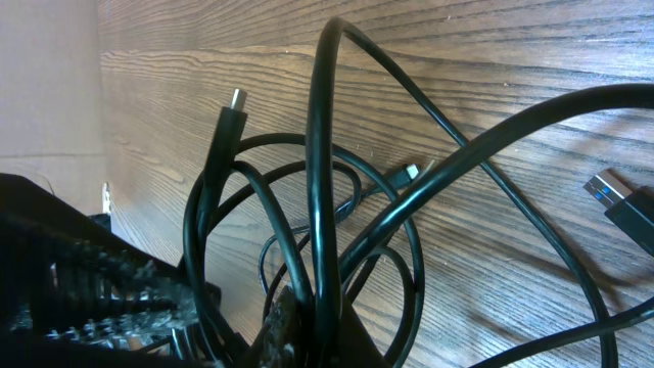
Q: What distance is pixel (165, 144) from the camera at? A rough figure will do. Tell me briefly.
A: Estimated at 0.49m.
Q: Where along the depth axis is pixel (398, 53), counting from the camera? A rough figure will do. Tell me briefly.
A: Around 0.20m.
Q: Does pixel (432, 224) or pixel (250, 65) sit farther from the camera? Tell me briefly.
A: The more distant is pixel (250, 65).
Q: What's the distance to pixel (417, 157) from the camera position? A rough figure will do. Tell me briefly.
A: That's 0.19m.
Q: Along the viewing direction, how far away is pixel (463, 57)? A rough figure will do. Tell me briefly.
A: The depth is 0.17m.
Q: what depth is pixel (412, 31) at
A rough figure will do. Tell me briefly.
A: Pixel (412, 31) sits about 0.19m away.
Q: I'd like to know the distance between pixel (417, 157) and pixel (165, 144). A rough figure will do. Tell me briefly.
A: Estimated: 0.42m.
Q: What distance separates pixel (432, 224) from pixel (412, 31)? A rough figure will do. Tell me briefly.
A: About 0.11m.
